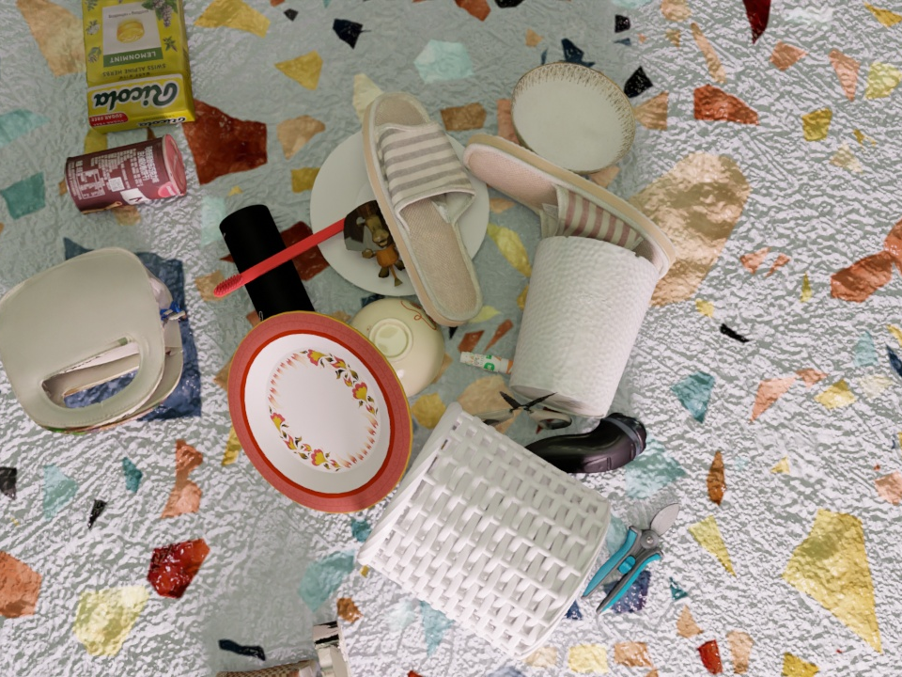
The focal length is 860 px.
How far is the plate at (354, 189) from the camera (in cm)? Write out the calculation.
Edges: (308, 211), (490, 211)
Physical size across the line of sight: about 21.2 cm
Size in the image = 490 - 308 = 182 px
Distance = focal length * physical size / size in the image = 860 * 21.2 / 182 = 100.2 cm
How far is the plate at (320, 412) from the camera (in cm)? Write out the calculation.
Edges: (321, 313), (323, 511)
Physical size across the line of sight: about 21.3 cm
Size in the image = sqrt((323 - 321)^2 + (511 - 313)^2) = 198 px
Distance = focal length * physical size / size in the image = 860 * 21.3 / 198 = 92.5 cm
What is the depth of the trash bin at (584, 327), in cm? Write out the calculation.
Edges: (608, 242), (549, 406)
Physical size across the line of sight: about 18.5 cm
Size in the image = sqrt((608 - 549)^2 + (406 - 242)^2) = 174 px
Distance = focal length * physical size / size in the image = 860 * 18.5 / 174 = 91.4 cm
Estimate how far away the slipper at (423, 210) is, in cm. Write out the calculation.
Edges: (381, 94), (475, 317)
Physical size across the line of sight: about 26.6 cm
Size in the image = sqrt((475 - 381)^2 + (317 - 94)^2) = 242 px
Distance = focal length * physical size / size in the image = 860 * 26.6 / 242 = 94.5 cm
